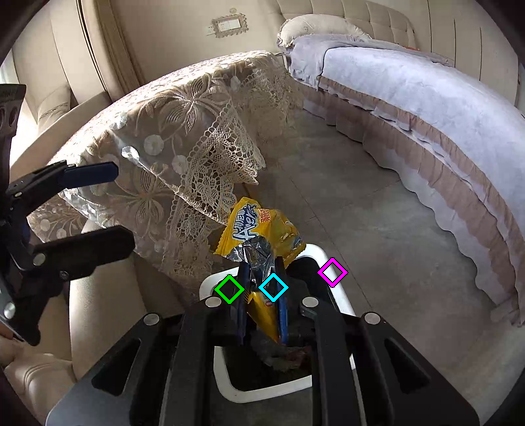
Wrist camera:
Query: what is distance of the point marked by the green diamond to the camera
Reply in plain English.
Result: That's 9.1 cm.
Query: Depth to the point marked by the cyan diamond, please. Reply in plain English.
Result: Its depth is about 9.9 cm.
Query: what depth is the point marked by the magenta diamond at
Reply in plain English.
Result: Roughly 27.7 cm.
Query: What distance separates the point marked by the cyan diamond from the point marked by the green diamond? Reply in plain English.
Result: Close to 2.3 cm.
